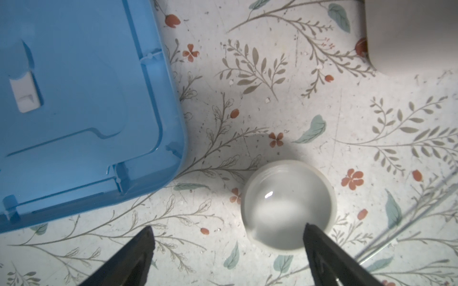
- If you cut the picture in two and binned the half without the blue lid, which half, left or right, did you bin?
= right
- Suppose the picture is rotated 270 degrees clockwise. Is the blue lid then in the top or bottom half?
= bottom
